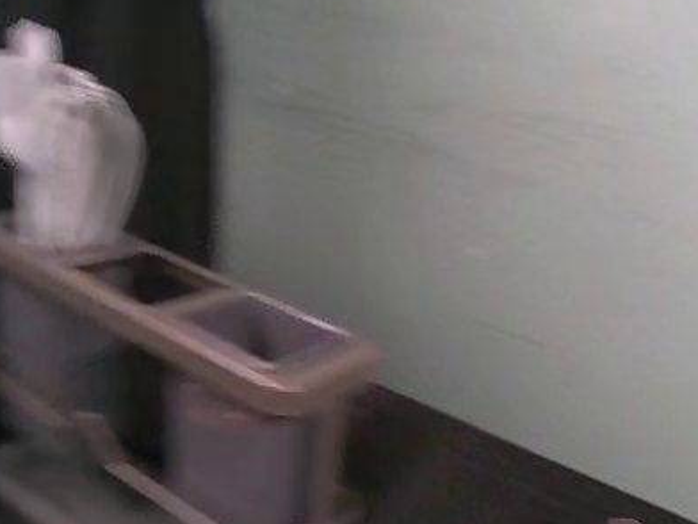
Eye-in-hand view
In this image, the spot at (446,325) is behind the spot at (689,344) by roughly 18.0 cm.
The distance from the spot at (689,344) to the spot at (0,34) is 87.8 cm.
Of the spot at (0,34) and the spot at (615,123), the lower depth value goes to the spot at (615,123).
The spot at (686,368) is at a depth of 73.4 cm.
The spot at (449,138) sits 84.5 cm from the camera.
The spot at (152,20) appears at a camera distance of 96.9 cm.
